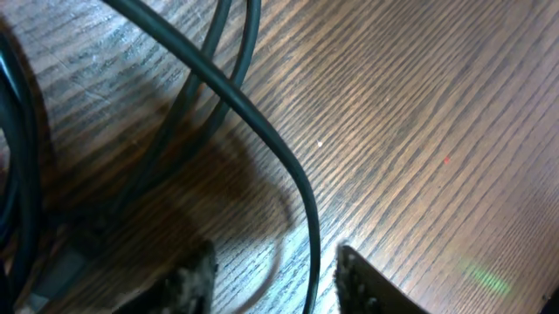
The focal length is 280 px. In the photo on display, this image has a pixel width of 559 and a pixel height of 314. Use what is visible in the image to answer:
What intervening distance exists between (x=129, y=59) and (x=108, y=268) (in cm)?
6.3

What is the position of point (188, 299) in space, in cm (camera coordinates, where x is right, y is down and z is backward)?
(-2.2, 3.4, -6.8)

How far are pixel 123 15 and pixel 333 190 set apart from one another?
0.299 feet

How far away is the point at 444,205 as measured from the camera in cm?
14.4

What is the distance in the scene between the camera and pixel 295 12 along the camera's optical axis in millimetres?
96

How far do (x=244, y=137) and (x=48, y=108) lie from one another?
0.055 meters

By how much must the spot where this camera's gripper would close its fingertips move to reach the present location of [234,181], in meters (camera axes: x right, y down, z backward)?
(-0.015, -0.025, -0.003)

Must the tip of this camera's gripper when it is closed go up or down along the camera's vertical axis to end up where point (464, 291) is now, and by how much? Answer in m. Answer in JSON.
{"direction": "down", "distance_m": 0.045}

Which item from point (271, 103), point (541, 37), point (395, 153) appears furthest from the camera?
point (541, 37)

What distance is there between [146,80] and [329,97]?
0.206 feet

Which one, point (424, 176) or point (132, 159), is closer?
point (132, 159)

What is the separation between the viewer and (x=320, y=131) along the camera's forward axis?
108mm

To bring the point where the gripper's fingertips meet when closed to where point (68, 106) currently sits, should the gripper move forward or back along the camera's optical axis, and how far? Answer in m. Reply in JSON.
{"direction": "back", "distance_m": 0.019}

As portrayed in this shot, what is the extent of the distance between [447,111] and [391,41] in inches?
1.84

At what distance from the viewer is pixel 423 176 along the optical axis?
13.4cm

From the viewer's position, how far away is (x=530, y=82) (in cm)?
15.5

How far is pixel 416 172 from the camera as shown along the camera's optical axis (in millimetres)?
132

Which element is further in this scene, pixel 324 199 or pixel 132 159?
pixel 324 199

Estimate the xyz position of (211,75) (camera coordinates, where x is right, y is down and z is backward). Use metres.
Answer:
(-0.018, -0.022, -0.074)

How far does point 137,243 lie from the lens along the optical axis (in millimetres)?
89

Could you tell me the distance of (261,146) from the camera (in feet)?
0.328

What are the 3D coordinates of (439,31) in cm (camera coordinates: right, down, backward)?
(7.0, -5.5, -12.3)

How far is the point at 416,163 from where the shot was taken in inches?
5.16

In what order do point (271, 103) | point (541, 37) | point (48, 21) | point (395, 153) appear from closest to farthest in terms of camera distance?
point (48, 21), point (271, 103), point (395, 153), point (541, 37)

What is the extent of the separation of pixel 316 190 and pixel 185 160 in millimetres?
51

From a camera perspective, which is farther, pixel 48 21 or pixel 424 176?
pixel 424 176

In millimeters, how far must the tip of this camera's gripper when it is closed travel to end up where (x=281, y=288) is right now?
26
